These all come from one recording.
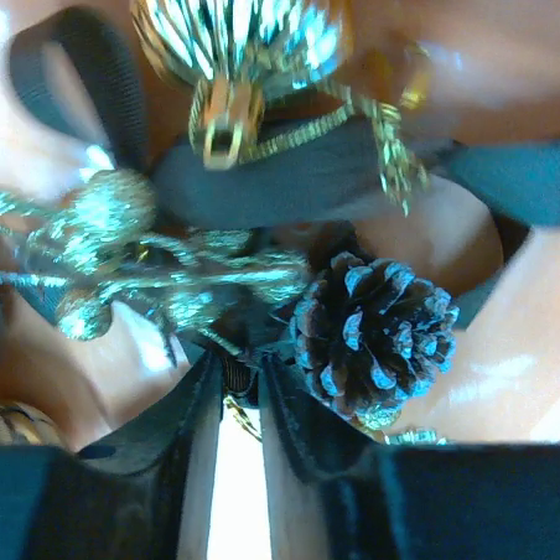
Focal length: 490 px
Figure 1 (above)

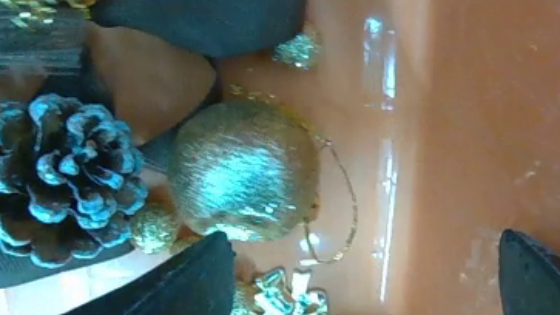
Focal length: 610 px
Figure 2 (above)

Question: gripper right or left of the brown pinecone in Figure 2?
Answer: right

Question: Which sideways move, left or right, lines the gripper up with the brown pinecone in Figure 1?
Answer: right

